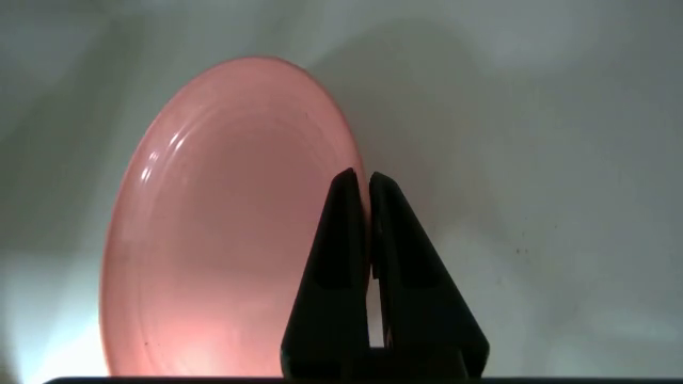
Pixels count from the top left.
nearer the camera? the surface at x=215, y=277 or the surface at x=329, y=125
A. the surface at x=215, y=277
B. the surface at x=329, y=125
B
Identify whichever of the surface at x=155, y=211 and the surface at x=324, y=180 lies farther from the camera.
A. the surface at x=324, y=180
B. the surface at x=155, y=211
B
I need the actual distance from the surface at x=324, y=180 to the plate located at x=213, y=278, not the on-screen one.
A. 0.076 metres
B. 0.115 metres
A
What's the z-distance of the plate located at x=213, y=278 from the camera?
A. 0.166 metres
B. 0.100 metres
C. 0.457 metres
D. 0.275 metres
A
